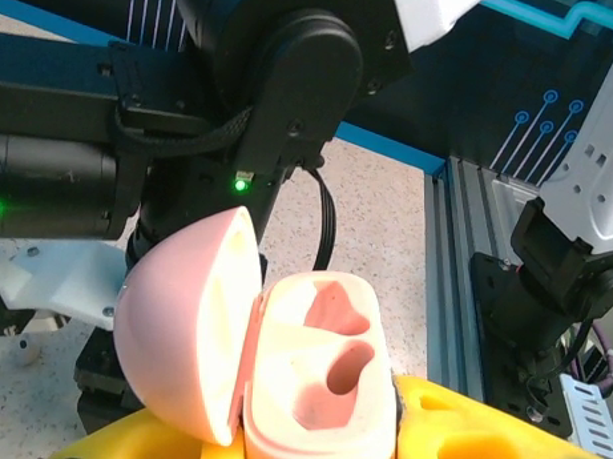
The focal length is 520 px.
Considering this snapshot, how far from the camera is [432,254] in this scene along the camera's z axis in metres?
0.549

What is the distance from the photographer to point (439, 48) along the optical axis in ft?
2.113

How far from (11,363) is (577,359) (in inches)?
18.67

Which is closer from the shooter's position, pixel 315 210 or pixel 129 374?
pixel 129 374

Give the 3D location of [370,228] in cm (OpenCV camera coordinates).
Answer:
(6.7, -0.2, 54.4)

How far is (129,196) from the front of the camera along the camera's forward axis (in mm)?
189

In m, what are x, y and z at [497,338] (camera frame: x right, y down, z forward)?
(0.171, 0.097, 0.461)

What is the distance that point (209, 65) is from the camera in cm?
16.1

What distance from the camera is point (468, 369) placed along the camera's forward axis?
0.442 metres

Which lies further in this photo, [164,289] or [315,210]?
[315,210]

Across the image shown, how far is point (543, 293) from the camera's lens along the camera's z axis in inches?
16.91

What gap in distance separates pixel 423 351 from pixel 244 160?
0.312 m

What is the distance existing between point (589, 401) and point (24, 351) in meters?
0.445

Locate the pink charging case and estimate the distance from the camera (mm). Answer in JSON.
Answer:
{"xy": [321, 430], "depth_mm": 65}

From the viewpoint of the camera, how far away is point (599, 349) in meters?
0.498

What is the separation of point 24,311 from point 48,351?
0.342 feet

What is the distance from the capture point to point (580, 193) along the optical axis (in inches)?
13.83

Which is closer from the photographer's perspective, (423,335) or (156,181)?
(156,181)
